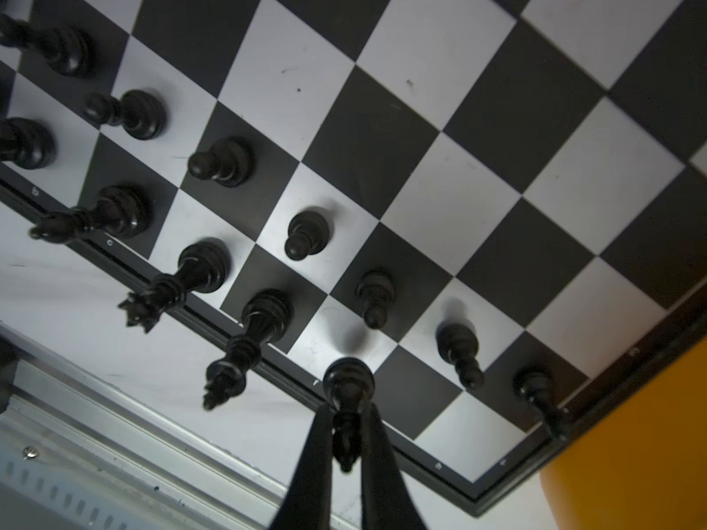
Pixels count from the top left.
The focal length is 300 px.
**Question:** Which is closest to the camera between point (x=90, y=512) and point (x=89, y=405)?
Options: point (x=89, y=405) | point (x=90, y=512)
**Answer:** point (x=89, y=405)

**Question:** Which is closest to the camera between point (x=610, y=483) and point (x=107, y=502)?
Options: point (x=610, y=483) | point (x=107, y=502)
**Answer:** point (x=610, y=483)

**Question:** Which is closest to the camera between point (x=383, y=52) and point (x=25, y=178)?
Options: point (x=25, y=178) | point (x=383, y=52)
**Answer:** point (x=383, y=52)

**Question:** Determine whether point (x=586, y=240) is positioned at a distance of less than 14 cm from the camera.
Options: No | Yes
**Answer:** Yes

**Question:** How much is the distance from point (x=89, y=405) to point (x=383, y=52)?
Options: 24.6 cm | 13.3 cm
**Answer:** 24.6 cm

